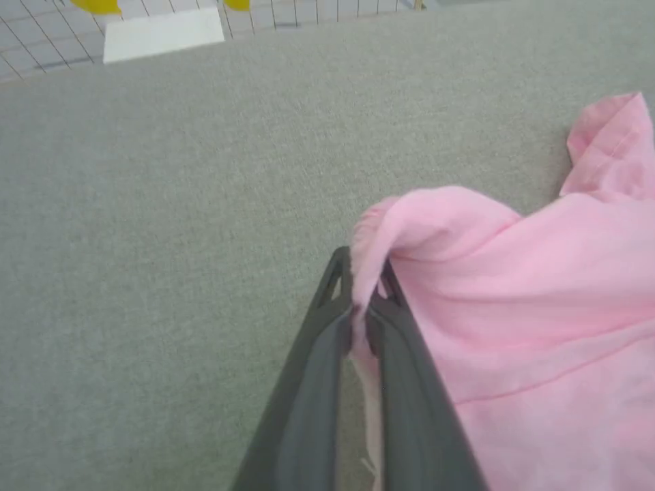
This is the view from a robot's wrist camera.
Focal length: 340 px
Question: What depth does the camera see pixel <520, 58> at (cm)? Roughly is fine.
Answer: around 26 cm

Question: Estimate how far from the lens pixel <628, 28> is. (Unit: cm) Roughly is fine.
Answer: around 29 cm

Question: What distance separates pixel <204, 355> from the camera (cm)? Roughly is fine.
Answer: around 16 cm

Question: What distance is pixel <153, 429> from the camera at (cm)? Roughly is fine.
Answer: around 15 cm

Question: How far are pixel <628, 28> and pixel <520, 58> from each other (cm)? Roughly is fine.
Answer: around 15 cm

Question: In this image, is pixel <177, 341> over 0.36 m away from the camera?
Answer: no

